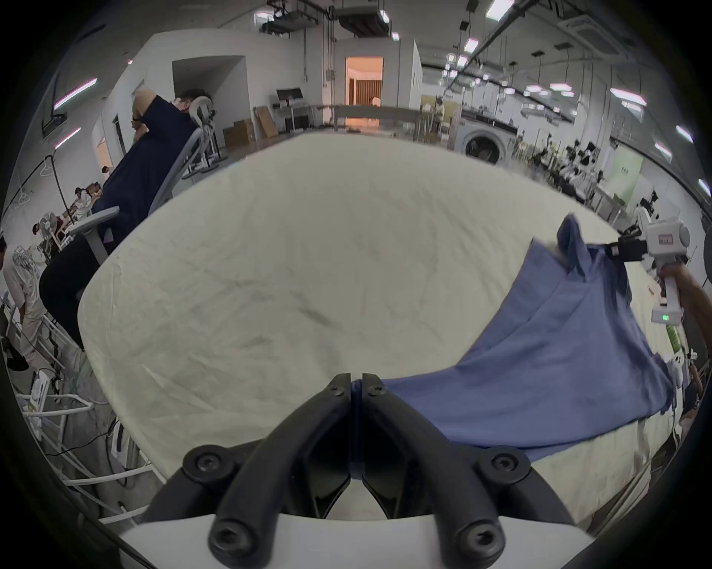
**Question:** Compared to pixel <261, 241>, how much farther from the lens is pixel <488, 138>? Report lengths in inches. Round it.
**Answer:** 44 in

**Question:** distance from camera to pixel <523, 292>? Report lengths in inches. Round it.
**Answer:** 9 in

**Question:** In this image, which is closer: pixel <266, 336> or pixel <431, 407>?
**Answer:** pixel <431, 407>

